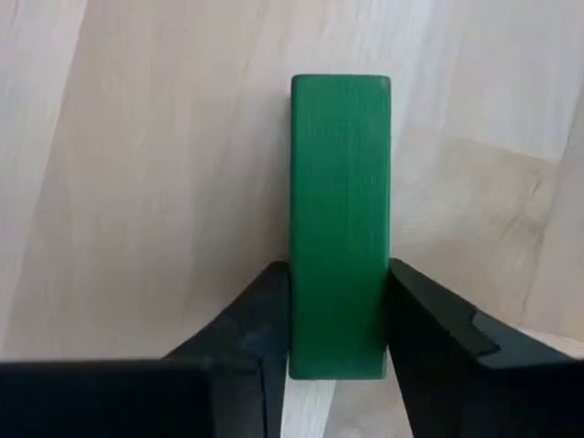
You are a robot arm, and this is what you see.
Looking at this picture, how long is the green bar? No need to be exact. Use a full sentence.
The object referred to as the green bar is roughly 3 inches long.
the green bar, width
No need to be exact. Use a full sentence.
From the image, the width of the green bar is estimated at 1 inch.
